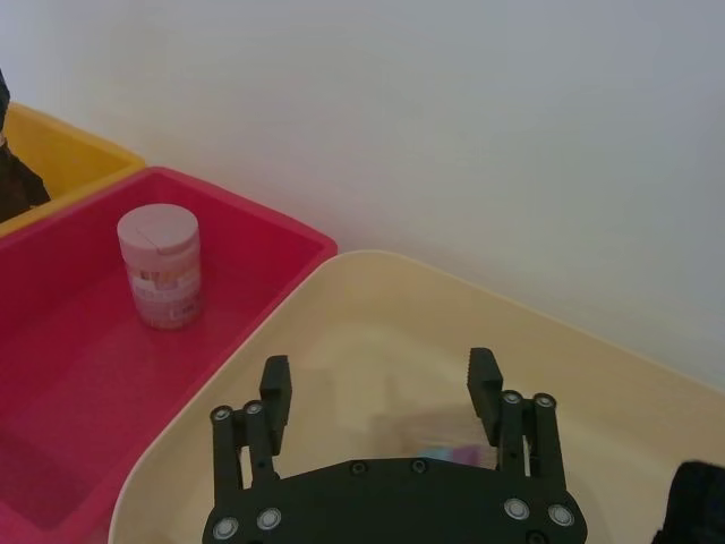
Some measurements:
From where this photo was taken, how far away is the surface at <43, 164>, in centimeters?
41.2 centimeters

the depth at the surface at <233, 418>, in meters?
0.148 meters

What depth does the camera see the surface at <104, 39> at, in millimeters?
412 millimeters

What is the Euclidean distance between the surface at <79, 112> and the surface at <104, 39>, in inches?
4.2 inches

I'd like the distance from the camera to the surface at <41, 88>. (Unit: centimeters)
49.0 centimeters

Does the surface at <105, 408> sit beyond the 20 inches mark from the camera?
Nope

